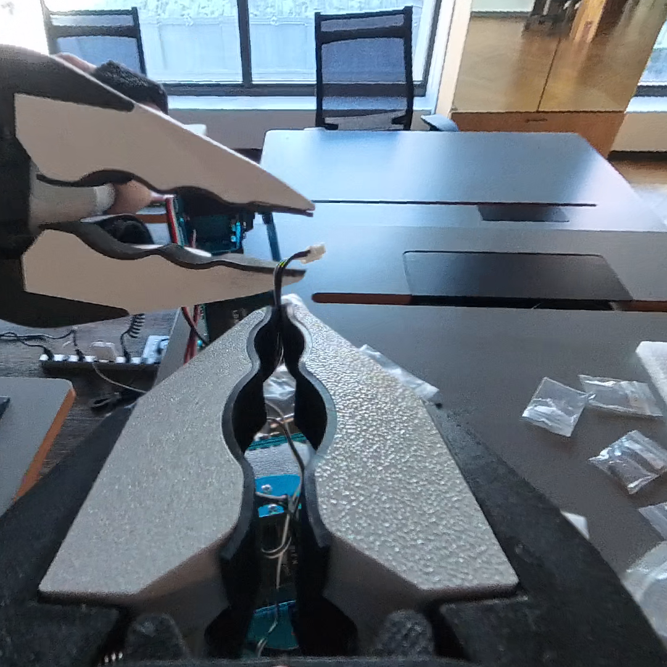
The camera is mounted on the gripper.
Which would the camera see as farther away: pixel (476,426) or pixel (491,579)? pixel (476,426)
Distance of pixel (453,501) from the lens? 0.078 meters
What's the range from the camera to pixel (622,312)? 0.598 meters
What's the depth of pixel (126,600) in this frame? 0.059 meters
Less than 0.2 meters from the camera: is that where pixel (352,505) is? yes
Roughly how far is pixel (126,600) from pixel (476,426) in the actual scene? 0.432 meters
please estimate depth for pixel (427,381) 0.499 meters
